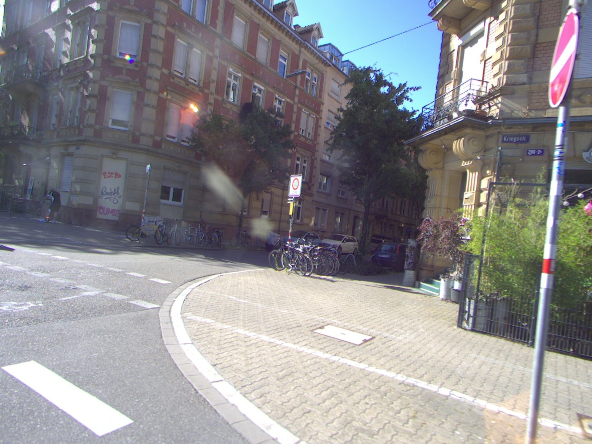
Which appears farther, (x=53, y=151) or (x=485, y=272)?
(x=53, y=151)

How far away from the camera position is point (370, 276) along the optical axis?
556 inches

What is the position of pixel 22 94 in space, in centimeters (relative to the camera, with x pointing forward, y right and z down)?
(2491, -1816, -812)

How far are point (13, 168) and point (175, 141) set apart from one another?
14040 mm

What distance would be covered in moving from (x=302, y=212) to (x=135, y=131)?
15634 mm

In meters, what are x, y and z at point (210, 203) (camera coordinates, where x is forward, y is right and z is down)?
(23.79, -5.52, -1.13)

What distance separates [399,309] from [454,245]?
2635mm

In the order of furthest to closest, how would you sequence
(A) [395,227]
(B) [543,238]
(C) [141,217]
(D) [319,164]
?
1. (A) [395,227]
2. (D) [319,164]
3. (C) [141,217]
4. (B) [543,238]

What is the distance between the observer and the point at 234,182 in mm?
25279

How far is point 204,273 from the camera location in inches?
391

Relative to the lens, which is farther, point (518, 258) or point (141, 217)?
point (141, 217)

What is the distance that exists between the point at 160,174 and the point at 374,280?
13833 mm

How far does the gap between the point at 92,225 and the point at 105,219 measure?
63cm

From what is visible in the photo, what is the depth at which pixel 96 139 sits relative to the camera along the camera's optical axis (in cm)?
1952

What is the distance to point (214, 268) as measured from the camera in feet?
37.0

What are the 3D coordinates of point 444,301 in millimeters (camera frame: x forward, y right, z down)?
(8987, 3729, 1911)

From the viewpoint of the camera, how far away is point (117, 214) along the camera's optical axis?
19.9 m

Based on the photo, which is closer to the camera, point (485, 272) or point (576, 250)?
point (576, 250)

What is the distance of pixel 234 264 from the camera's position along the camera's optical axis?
13.2 m

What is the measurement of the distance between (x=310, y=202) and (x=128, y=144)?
54.0 feet

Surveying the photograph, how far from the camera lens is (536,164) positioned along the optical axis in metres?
8.49

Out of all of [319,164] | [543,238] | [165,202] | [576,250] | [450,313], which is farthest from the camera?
[319,164]

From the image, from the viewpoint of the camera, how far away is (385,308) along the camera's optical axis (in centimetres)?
763
